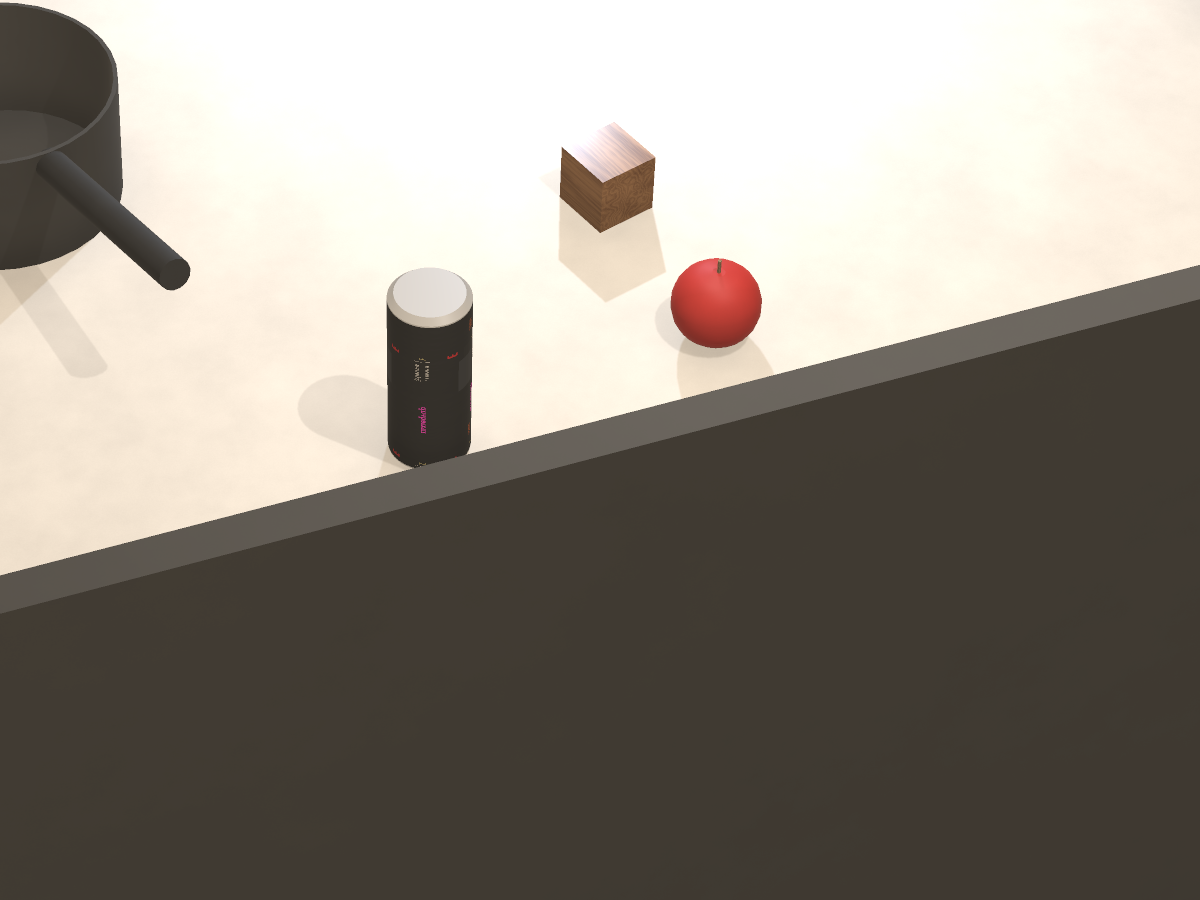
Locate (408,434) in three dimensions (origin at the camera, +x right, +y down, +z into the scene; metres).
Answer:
(-0.120, -0.010, 2.105)

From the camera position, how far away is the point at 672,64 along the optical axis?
2424mm

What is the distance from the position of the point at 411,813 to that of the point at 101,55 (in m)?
0.895

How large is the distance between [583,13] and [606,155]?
21.8cm

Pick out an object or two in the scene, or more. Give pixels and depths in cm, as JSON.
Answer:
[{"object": "block", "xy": [607, 177], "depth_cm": 226.5}]

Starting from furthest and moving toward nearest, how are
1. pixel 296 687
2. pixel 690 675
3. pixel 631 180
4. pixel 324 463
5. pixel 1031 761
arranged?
pixel 631 180
pixel 324 463
pixel 1031 761
pixel 690 675
pixel 296 687

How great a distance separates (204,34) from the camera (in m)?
2.427

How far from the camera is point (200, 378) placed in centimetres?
218.0

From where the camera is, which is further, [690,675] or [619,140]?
[619,140]

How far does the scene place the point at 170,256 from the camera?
2.077 metres

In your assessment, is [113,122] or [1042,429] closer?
[1042,429]

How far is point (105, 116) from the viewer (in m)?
2.218

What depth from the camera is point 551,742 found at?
5.032ft

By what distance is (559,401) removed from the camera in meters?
2.178

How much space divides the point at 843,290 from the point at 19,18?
23.39 inches

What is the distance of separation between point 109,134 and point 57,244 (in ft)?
0.269

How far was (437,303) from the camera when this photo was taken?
2043 mm

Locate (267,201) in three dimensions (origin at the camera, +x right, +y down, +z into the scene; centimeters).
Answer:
(-22.9, -17.1, 230.3)
